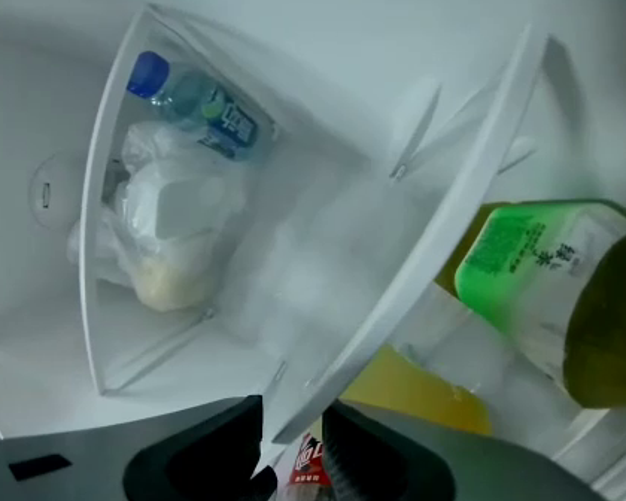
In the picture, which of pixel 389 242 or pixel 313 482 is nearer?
pixel 313 482

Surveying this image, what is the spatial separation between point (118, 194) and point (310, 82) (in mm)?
254

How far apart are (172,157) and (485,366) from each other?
1.819ft

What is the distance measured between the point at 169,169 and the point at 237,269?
0.843 ft

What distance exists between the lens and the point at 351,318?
15.18 inches

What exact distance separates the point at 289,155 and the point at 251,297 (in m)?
0.27

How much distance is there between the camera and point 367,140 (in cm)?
25.5

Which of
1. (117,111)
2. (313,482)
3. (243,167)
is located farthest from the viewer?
(243,167)

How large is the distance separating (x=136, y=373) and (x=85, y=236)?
0.773 feet

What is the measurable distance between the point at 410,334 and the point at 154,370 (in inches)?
16.83

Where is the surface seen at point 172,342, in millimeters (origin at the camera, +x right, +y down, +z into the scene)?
(-248, 158, 330)

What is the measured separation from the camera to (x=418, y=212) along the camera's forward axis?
1.110 ft

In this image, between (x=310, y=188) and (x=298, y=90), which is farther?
(x=310, y=188)

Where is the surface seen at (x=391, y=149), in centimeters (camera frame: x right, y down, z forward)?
(8.8, -11.3, 24.3)

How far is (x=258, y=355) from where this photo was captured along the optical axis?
0.41 metres

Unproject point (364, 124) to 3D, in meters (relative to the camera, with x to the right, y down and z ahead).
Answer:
(0.052, -0.125, 0.213)

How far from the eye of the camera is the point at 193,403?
0.832 feet

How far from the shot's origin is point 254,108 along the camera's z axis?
26.8 centimetres

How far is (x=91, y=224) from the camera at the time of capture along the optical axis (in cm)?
13.1

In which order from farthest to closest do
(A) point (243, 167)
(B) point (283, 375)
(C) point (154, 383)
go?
(B) point (283, 375) > (A) point (243, 167) > (C) point (154, 383)

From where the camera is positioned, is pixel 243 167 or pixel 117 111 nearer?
pixel 117 111

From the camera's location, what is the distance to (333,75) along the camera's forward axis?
0.15m

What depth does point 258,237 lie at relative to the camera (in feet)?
1.33
